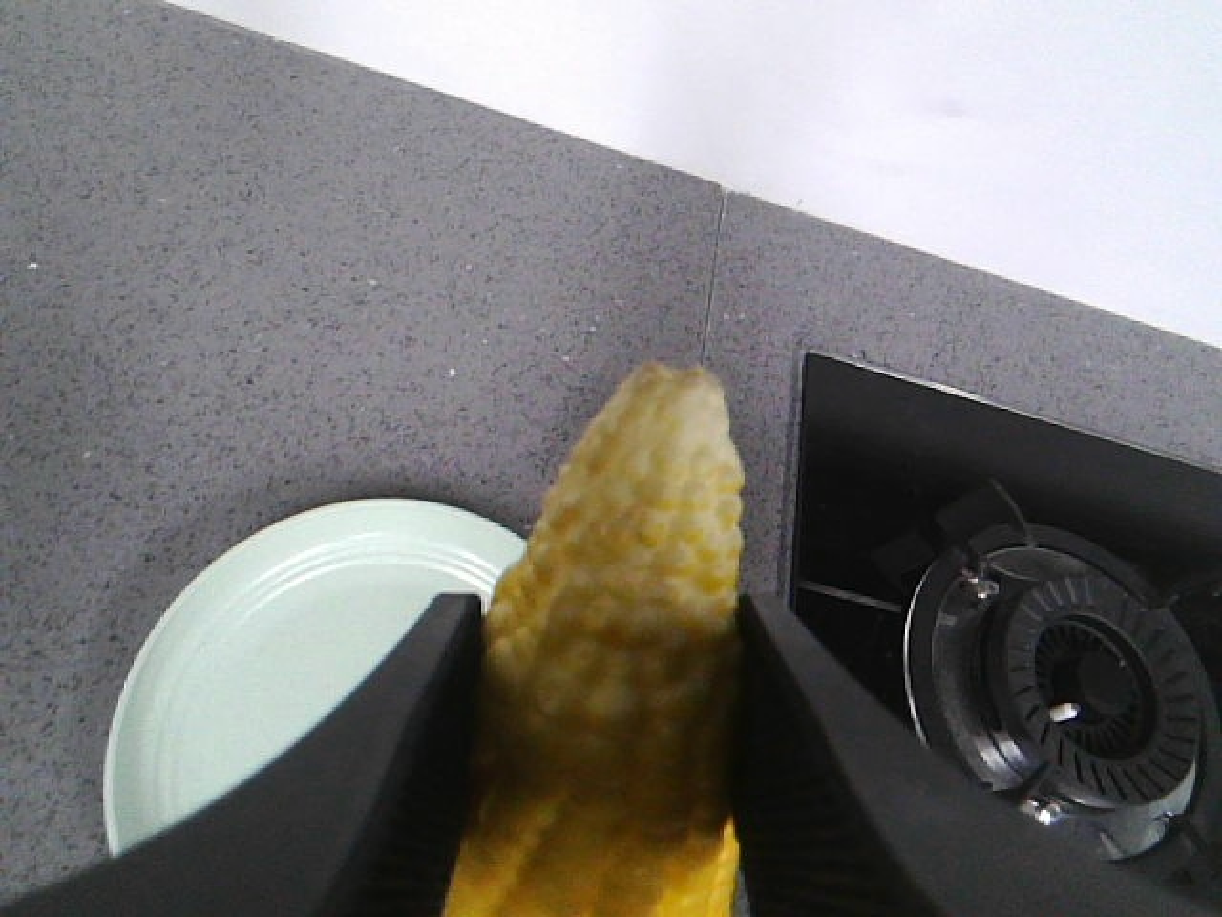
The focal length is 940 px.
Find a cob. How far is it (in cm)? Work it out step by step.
Location: (600, 810)
Opposite edges: (486, 639), (736, 643)
Apparent span = √((736 − 486)² + (643 − 639)²) = 250 px
Physical span ≈ 2.9 cm
Depth = focal length × physical span ÷ apparent span = 940 × 2.9 ÷ 250 = 10.9 cm
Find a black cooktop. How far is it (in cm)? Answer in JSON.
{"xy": [1007, 572], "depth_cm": 49.2}
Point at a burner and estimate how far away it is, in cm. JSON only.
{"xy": [1054, 679], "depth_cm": 45.5}
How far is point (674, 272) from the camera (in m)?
0.55
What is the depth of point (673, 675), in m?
0.10
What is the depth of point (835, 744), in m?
0.08
